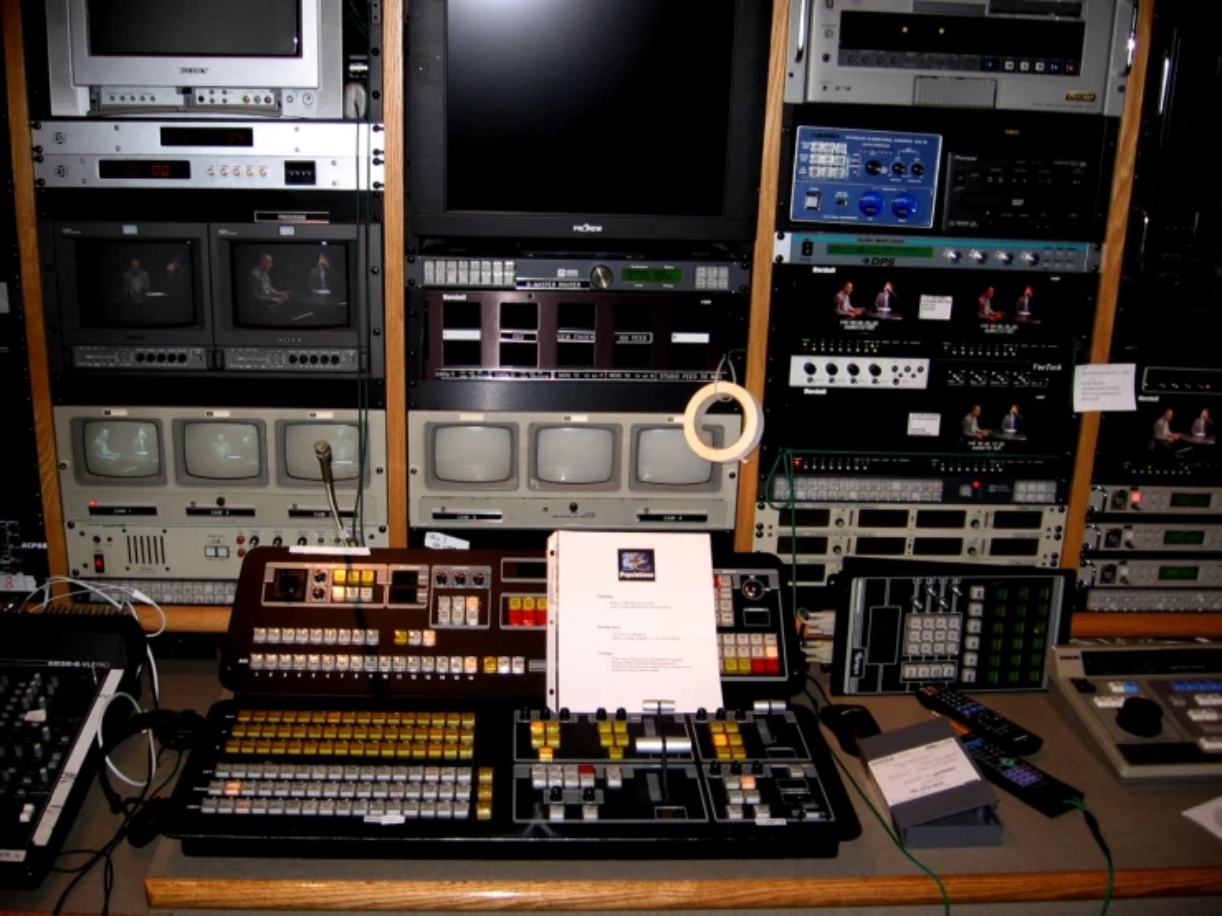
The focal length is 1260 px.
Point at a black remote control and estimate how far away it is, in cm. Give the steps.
Position in the image: (979, 720)
Endpoints: (918, 690), (1039, 748)
Size in the image = sqrt((1039 - 918)**2 + (748 - 690)**2) = 134 px
True size ~ 17.2 cm
Distance from the camera = focal length * true size / size in the image = 1260 * 17.2 / 134 = 161.7 cm
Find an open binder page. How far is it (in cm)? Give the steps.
Position in the image: (630, 622)
Endpoints: (597, 531), (663, 710)
Size in the image = sqrt((663 - 597)**2 + (710 - 531)**2) = 191 px
True size ~ 23.7 cm
Distance from the camera = focal length * true size / size in the image = 1260 * 23.7 / 191 = 156.3 cm
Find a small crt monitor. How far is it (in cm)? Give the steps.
Position in the image: (136, 283)
Endpoints: (73, 280), (195, 286)
Size in the image = sqrt((195 - 73)**2 + (286 - 280)**2) = 122 px
True size ~ 17.0 cm
Distance from the camera = focal length * true size / size in the image = 1260 * 17.0 / 122 = 175.6 cm
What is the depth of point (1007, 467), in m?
1.875
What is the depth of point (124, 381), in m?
1.763
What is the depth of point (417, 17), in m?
1.669
